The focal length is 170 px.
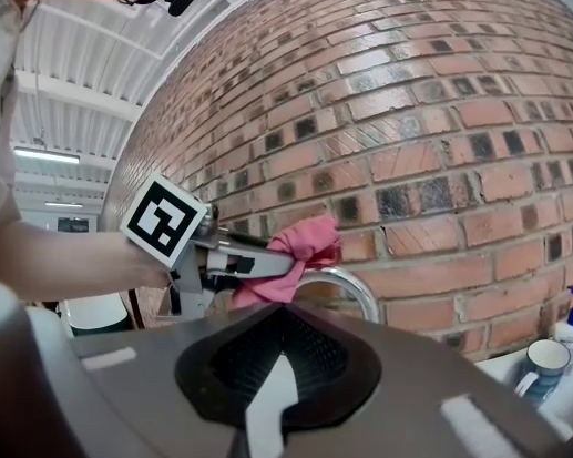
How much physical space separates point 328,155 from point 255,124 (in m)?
0.215

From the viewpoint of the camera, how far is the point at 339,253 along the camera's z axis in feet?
0.898

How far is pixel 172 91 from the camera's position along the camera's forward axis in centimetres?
72.8

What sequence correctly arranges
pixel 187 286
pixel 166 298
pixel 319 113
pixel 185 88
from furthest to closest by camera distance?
pixel 185 88 → pixel 319 113 → pixel 166 298 → pixel 187 286

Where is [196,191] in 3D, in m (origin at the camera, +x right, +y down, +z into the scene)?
(-0.285, -0.119, 0.486)

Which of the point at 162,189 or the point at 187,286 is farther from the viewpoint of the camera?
the point at 187,286

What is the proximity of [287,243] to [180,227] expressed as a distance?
0.120 meters

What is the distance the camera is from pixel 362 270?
10.03 inches

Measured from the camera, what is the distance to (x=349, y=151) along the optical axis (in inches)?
10.36

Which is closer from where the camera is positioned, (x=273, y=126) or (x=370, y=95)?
(x=370, y=95)

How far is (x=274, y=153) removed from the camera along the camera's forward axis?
340 mm

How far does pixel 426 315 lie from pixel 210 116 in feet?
2.466

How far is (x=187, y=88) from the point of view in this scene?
603 millimetres

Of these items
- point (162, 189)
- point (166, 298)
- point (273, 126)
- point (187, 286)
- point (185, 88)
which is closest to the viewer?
point (162, 189)

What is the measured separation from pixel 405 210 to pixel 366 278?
123mm

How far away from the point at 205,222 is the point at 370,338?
0.166 m

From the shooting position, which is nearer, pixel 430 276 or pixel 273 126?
pixel 430 276

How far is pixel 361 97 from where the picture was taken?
0.246 m

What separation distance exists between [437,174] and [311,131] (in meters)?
0.232

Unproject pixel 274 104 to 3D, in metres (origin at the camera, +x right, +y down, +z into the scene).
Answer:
(-0.028, -0.295, 0.341)

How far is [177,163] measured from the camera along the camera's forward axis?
569 millimetres

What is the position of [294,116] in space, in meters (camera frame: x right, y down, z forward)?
(0.017, -0.239, 0.316)

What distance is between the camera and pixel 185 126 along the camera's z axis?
55.9 cm
